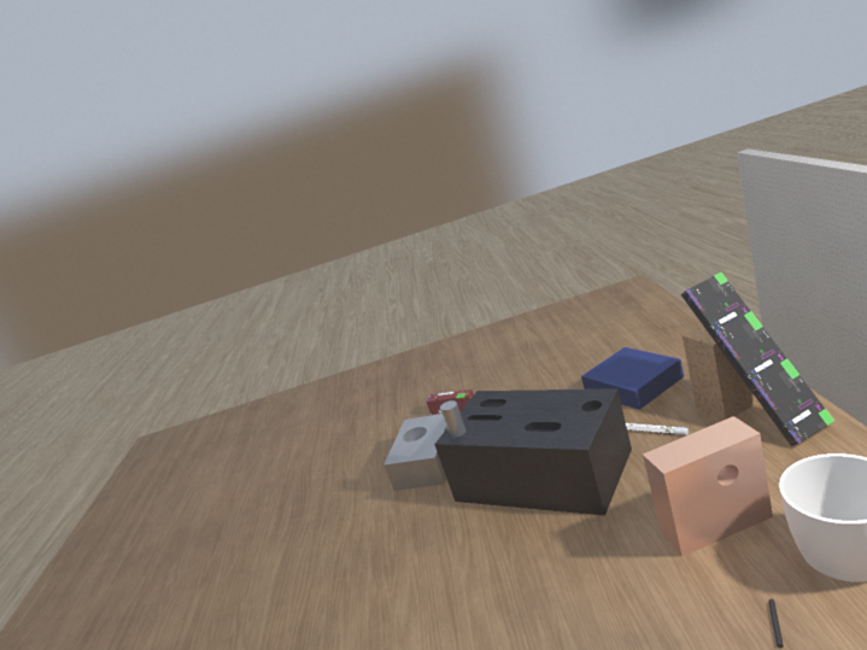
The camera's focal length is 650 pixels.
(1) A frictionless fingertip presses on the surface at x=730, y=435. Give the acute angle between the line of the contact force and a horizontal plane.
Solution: 90°
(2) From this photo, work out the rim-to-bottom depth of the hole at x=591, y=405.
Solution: 0.9cm
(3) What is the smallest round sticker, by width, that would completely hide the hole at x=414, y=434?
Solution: 3.2cm
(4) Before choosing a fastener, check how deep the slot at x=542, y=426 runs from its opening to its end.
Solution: 0.9cm
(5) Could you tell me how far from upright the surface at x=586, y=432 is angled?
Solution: 90°
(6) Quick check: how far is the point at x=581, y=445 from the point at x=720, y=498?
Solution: 12.4cm
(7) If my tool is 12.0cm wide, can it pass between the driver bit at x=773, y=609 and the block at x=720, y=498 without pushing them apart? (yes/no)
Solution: no
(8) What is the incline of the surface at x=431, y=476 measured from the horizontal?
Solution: 90°
